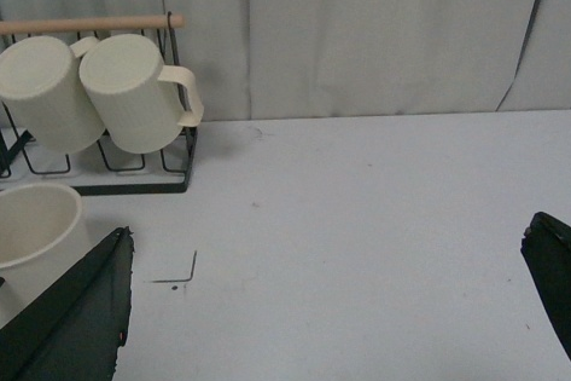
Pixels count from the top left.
Swinging the camera left or right: which one points it more at the cup?
Answer:
Left
Which vertical edge of the frame is not the closest one to the cup, left or right?
Answer:
Right
